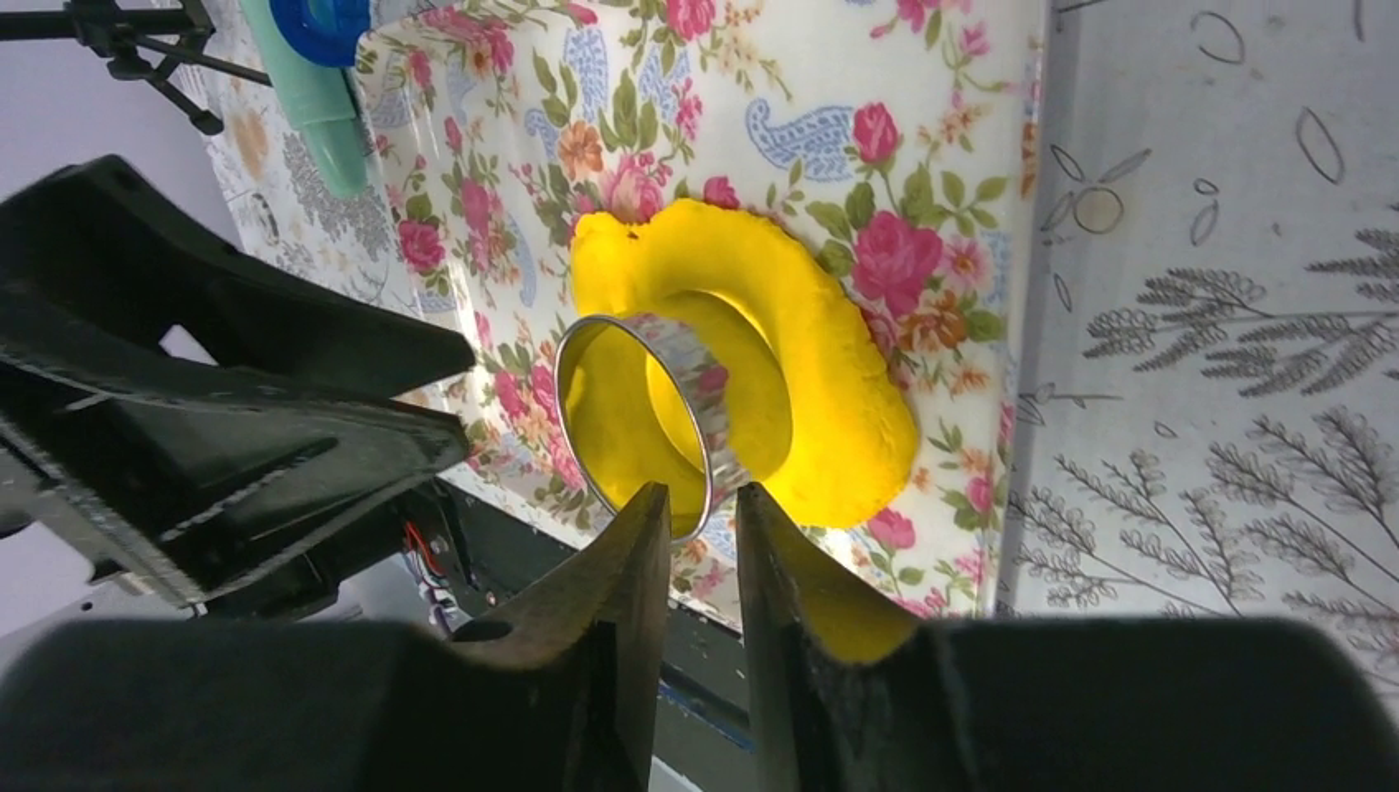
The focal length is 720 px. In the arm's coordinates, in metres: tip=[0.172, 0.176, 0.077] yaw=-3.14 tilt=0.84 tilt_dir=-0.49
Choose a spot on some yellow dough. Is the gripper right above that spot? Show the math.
Yellow dough: at (706, 268)
Spot straight below the gripper: (860, 395)
Gap right in the image ≈ -0.057 m
Gap up in the image ≈ 0.021 m
Image right, in the arm's axes = (cos(yaw), sin(yaw)) = (cos(-3.14), sin(-3.14)) = (-1.000, -0.002)
Image up, in the arm's axes = (-sin(yaw), cos(yaw)) = (0.002, -1.000)
Move = gap right × image right + gap up × image up = -0.057 × (-1.000, -0.002) + 0.021 × (0.002, -1.000) = (0.057, -0.021) m
New position = tip + move = (0.172, 0.176) + (0.057, -0.021) = (0.229, 0.155) m
Length of the move = √(0.057² + (-0.021)²) = 0.061 m
Lined up (within 0.02 m)? 0.061 ≥ 0.02, so no
